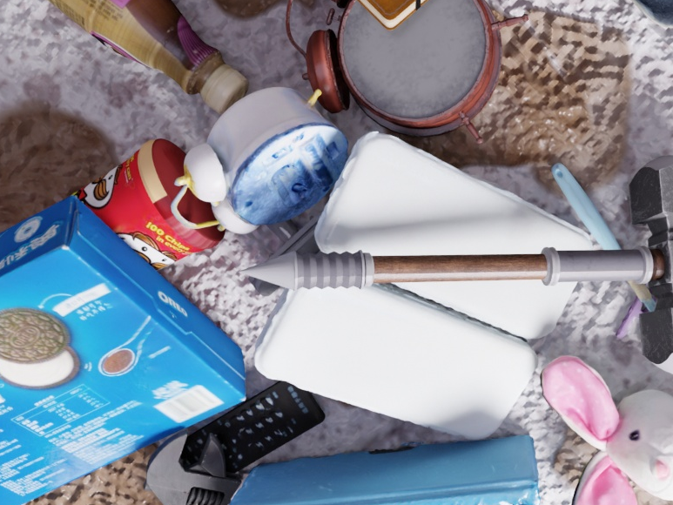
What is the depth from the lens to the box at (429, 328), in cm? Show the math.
Edges: (483, 181), (369, 411)
Physical size across the view ≈ 18.2 cm
Size in the image = √((483 − 369)² + (411 − 181)²) = 257 px
Focal length ≈ 800 px
Distance = focal length × physical size / size in the image = 800 × 18.2 / 257 = 56.7 cm
